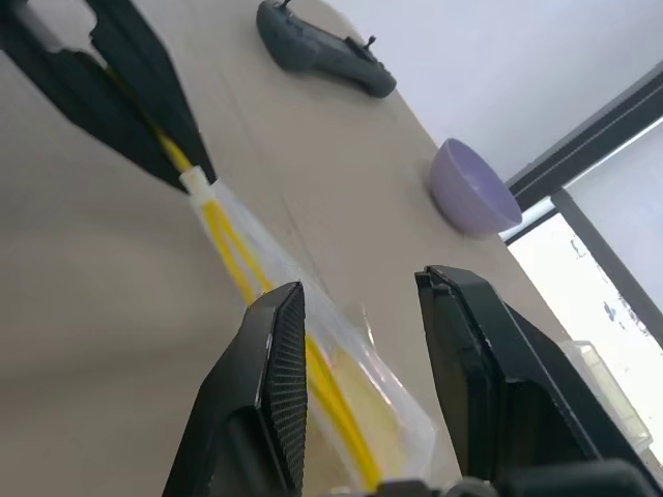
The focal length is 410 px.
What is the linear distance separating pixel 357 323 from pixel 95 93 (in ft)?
0.612

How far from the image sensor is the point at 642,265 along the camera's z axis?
637 mm

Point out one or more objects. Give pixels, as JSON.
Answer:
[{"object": "bag", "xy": [310, 347]}]

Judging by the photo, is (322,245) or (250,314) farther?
(322,245)

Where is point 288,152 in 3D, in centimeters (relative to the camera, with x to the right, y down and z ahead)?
(-3.1, -7.6, 32.3)

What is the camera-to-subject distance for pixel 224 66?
33.3 centimetres

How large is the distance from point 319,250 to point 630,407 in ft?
1.162

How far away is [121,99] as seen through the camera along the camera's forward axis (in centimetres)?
13.4

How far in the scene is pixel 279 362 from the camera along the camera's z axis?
0.072m

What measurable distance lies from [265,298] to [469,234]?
0.407 meters

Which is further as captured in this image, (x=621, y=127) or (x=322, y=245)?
(x=621, y=127)

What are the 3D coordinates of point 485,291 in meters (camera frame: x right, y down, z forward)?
(0.028, 0.008, 0.074)

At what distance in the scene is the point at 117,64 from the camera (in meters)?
0.128

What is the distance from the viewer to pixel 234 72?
1.111 feet

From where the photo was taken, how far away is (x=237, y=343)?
0.073 m

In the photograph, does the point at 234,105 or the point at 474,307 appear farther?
the point at 234,105

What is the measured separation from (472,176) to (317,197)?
27.7cm

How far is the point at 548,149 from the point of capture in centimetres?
69.6
